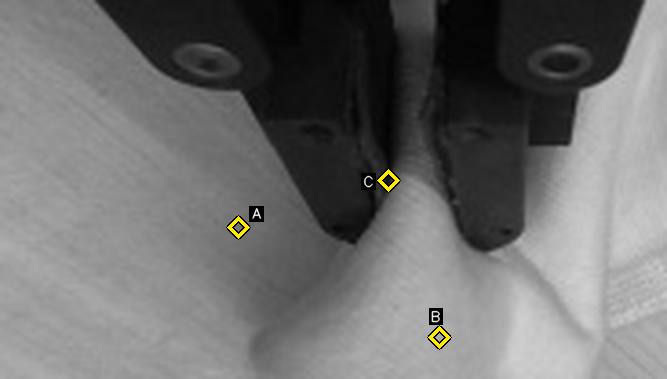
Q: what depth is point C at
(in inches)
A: 3.5 inches.
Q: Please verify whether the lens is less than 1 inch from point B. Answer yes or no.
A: No.
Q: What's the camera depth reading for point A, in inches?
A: 5.0 inches.
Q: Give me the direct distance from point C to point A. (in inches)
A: 1.7 inches.
